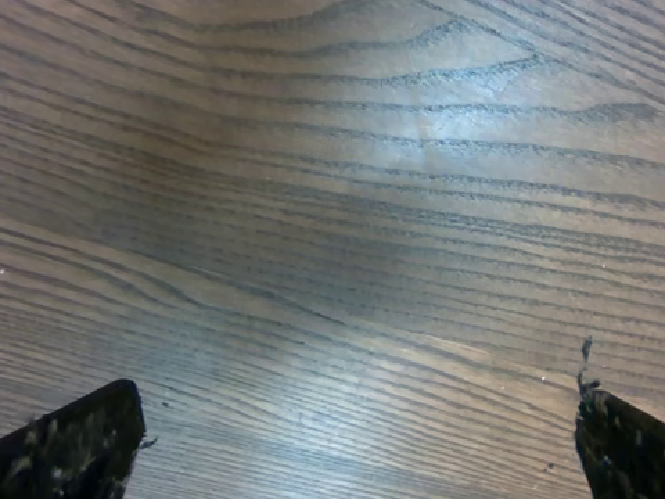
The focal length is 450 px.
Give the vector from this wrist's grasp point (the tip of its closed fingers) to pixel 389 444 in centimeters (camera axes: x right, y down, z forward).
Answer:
(2.1, 5.9, 11.7)

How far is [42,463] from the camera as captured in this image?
70 millimetres

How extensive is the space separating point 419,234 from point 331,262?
0.122 ft

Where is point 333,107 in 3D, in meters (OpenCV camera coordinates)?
(0.001, -0.052, 0.167)

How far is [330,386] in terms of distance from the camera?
20.2 cm

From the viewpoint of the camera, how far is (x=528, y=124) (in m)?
0.168

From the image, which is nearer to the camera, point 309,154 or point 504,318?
point 309,154

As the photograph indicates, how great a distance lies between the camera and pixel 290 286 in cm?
18.7

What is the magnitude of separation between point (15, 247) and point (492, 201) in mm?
188

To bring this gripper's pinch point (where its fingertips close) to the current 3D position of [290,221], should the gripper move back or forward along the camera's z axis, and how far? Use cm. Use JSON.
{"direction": "forward", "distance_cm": 8.4}

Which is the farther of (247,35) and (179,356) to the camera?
(179,356)

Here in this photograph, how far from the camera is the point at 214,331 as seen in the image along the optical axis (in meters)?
0.193

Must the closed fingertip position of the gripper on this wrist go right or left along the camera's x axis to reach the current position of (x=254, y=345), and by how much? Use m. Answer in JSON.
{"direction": "left", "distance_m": 0.039}

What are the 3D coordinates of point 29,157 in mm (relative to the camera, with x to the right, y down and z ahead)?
(-110, -34, 172)

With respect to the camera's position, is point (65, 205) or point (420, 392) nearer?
point (65, 205)

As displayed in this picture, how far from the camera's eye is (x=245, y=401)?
0.204m

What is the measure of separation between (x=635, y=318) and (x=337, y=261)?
13.8 centimetres

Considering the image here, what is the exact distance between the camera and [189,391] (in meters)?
0.202

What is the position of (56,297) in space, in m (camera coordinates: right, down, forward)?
(-0.111, 0.019, 0.188)

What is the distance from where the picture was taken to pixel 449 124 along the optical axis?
0.552 feet

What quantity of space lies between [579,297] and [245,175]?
0.151 metres

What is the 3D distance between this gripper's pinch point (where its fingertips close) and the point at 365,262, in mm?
94

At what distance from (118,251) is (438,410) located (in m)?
0.155

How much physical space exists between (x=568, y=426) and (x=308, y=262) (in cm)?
15.1

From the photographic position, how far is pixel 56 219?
0.179 metres
